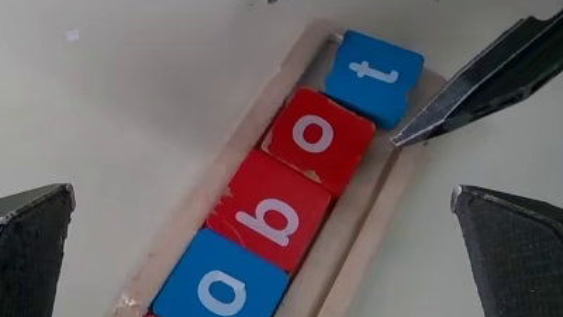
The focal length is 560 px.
Question: Quick check: the red letter block located at [318, 137] wider than 0.02 m? Answer yes or no.
Answer: yes

